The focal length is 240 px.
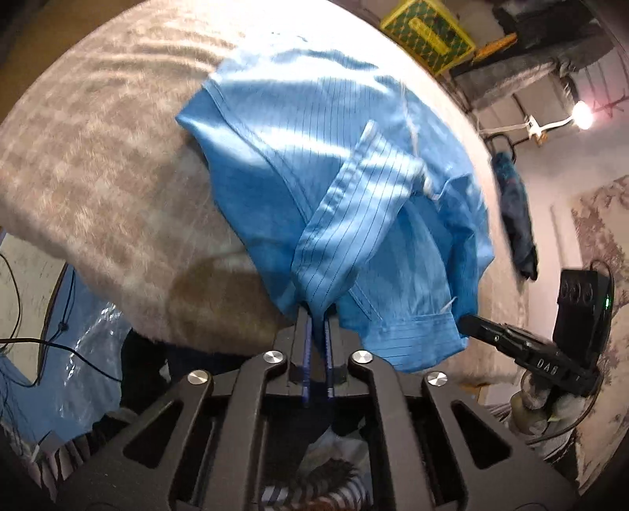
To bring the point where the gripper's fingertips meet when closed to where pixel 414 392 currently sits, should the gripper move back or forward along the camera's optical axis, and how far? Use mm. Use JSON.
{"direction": "back", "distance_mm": 66}

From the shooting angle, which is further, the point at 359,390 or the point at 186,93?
the point at 186,93

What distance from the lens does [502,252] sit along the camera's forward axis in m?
0.436

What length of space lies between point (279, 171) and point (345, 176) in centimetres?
3.9

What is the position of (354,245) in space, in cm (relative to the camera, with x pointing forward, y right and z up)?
(11.8, 2.0, 0.3)

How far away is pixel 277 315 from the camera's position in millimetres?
164

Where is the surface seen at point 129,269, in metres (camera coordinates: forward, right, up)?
(0.118, -0.114, -0.012)

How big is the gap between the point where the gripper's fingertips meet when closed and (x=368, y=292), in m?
0.044

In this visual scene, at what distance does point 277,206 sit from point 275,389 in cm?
9.4

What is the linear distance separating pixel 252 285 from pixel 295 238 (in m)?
0.051

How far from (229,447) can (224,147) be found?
138 millimetres

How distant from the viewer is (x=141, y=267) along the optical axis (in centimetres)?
12.2

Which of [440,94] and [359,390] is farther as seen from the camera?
[440,94]

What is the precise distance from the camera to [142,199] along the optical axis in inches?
4.89

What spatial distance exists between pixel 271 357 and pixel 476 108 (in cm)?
118.5

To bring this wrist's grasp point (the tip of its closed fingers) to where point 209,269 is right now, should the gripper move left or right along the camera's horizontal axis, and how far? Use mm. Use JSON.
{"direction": "left", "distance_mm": 66}

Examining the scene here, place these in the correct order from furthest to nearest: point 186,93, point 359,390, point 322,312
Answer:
point 186,93 → point 322,312 → point 359,390

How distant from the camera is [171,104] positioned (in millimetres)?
141

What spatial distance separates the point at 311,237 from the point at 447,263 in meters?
0.179

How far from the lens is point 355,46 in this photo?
1.060ft

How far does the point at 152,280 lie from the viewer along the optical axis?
0.125 meters

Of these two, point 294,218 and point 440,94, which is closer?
point 294,218

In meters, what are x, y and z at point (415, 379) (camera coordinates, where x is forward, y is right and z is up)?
(0.071, 0.036, -0.045)

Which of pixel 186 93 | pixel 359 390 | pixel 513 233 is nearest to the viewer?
pixel 359 390

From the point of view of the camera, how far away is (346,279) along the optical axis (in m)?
0.114

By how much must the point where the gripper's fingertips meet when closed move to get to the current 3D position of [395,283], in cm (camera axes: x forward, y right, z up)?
(3.5, 5.9, 1.1)

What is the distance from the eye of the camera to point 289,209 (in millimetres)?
131
